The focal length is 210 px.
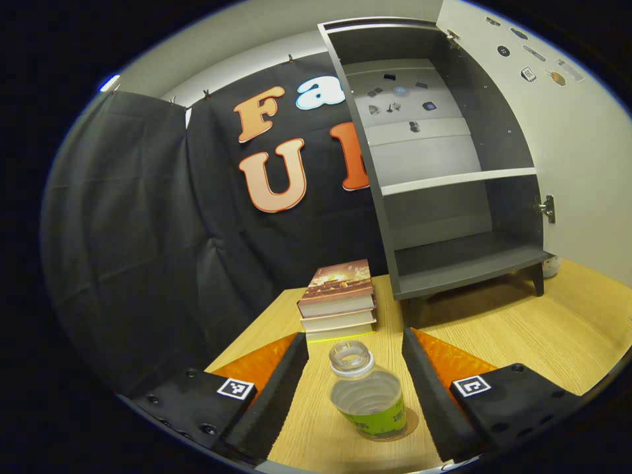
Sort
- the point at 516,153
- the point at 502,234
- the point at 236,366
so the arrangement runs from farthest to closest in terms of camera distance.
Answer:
the point at 502,234
the point at 516,153
the point at 236,366

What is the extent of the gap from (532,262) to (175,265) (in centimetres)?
112.7

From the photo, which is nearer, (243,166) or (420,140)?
(420,140)

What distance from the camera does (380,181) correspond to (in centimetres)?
59.8

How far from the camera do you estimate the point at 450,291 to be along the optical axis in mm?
468

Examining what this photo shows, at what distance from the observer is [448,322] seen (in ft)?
1.156

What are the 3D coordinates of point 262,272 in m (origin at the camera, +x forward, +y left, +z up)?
(0.974, 0.261, -0.188)

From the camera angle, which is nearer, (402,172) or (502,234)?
(502,234)

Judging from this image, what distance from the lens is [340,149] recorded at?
734mm

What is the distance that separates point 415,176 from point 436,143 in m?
0.149

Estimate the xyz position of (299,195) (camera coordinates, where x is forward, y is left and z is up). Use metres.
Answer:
(0.831, 0.071, 0.190)

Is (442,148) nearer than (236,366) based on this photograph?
No

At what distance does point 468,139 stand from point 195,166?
3.835 ft

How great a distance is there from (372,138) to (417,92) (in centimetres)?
27.8

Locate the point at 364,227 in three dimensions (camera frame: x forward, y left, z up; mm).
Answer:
(773, -181, 41)

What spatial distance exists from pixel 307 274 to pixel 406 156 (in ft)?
2.163

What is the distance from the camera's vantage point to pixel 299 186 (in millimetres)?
821

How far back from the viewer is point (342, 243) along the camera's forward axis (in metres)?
0.816

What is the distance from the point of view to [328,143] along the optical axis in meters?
0.742

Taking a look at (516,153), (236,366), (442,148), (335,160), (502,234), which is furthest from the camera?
(335,160)

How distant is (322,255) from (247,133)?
2.372 ft

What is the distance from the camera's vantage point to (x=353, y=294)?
0.438m

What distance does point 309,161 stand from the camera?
783mm
